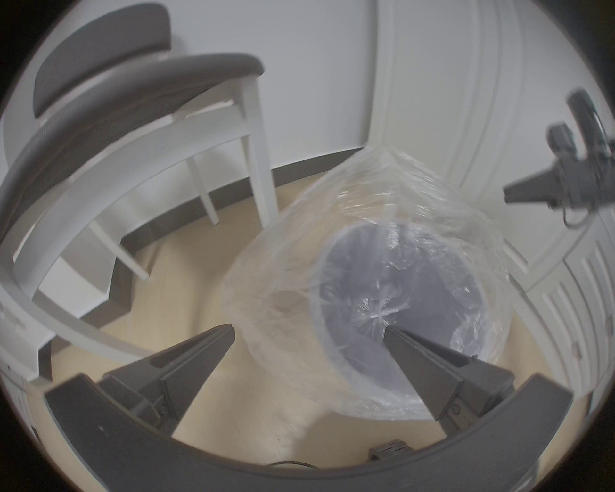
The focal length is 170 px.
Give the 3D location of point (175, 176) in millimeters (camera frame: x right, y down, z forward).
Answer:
(-461, -245, 459)

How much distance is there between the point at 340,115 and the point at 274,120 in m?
0.347

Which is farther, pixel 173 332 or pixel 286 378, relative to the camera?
pixel 173 332

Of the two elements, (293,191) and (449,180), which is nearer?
(449,180)

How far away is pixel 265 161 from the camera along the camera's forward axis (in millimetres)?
207

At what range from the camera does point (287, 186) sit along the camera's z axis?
29.40 inches

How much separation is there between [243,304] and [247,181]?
19.50 inches

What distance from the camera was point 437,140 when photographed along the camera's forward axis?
1.236 ft

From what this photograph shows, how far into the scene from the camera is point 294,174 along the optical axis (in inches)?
29.70

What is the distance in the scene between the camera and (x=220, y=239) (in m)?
0.535

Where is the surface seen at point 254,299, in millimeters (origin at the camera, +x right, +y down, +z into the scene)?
(-135, 134, 402)

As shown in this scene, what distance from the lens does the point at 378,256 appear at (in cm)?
25.9

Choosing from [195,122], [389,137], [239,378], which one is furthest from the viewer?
[389,137]

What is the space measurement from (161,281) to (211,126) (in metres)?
0.530

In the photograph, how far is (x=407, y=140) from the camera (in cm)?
46.3

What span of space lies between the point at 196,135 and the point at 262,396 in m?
0.433

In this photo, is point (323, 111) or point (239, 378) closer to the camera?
point (239, 378)

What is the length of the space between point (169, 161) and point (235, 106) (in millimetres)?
92

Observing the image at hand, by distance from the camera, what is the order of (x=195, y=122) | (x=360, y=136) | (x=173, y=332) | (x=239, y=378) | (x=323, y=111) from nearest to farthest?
(x=195, y=122)
(x=239, y=378)
(x=173, y=332)
(x=323, y=111)
(x=360, y=136)

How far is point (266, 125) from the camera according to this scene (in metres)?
0.538

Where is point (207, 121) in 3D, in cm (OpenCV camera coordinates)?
(-10.0, -12.6, 12.6)

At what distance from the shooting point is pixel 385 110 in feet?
1.504

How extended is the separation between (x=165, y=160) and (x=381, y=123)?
685mm
